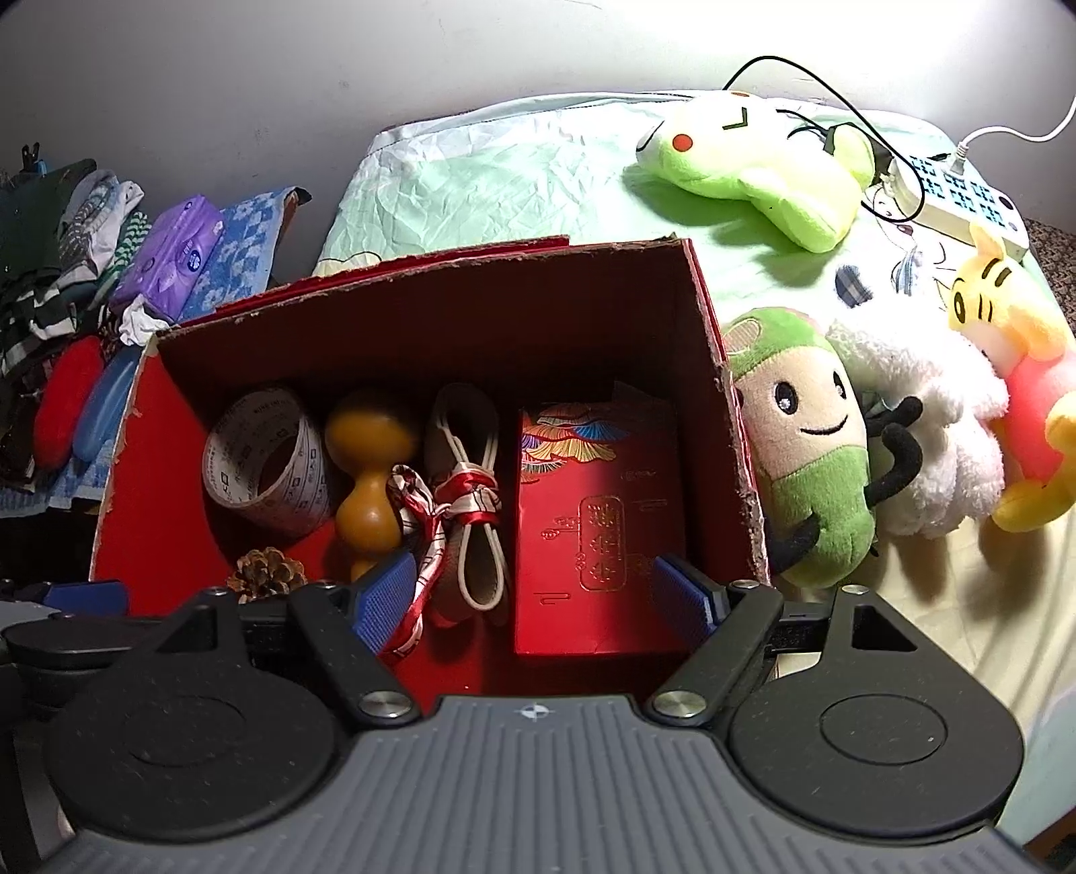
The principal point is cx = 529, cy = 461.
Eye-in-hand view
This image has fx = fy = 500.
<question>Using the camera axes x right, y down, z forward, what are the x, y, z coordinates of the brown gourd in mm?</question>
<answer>(-94, 0, 268)</answer>
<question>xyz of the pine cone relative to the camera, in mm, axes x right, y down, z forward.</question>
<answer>(-157, 78, 249)</answer>
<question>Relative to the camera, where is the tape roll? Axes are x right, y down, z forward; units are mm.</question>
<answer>(-186, -10, 310)</answer>
